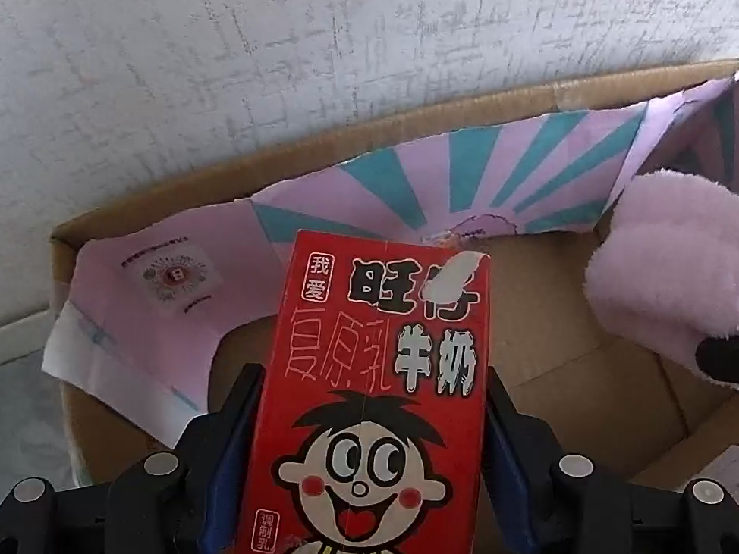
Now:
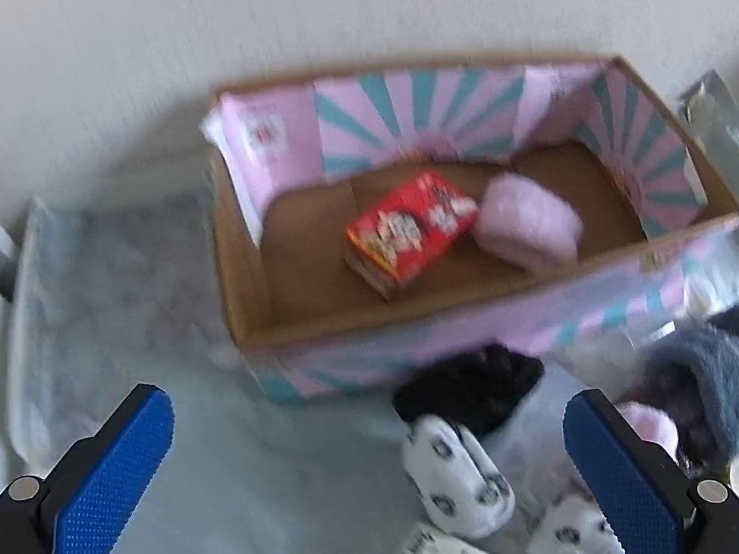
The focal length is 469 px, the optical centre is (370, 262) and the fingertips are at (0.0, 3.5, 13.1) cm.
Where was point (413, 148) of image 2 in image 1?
[446, 234]
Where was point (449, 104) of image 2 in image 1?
[513, 168]
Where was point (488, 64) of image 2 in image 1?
[591, 99]
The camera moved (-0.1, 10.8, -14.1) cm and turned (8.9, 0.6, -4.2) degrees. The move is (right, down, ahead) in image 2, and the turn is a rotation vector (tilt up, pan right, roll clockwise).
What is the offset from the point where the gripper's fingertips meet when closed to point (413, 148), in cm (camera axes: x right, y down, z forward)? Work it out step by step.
Match in image 1: (446, 234)
Lens distortion: small
Without the rotation = (446, 234) rotated by (-8.9, -0.6, 4.2) degrees = (440, 312)
Disparity in y = 312 - 148 = 164 px
Pixels from centre = 312 - 262 = 50 px
Depth = (focal length · move down - pixels from centre · move ahead) / disparity = (469 · 10.8 - 50 · (-14.1)) / 164 = (5065.2 - (-705)) / 164 = 5770.2 / 164 = 35.2 cm
Right of the camera ≈ 3.3 cm
Down from the camera ≈ -8.8 cm
Offset = (right, down, depth) - fingertips = (3.3, -8.8, 35.2) - (0.0, 3.5, 13.1) = (3.3, -12.3, 22.1) cm
Between the fingers? no
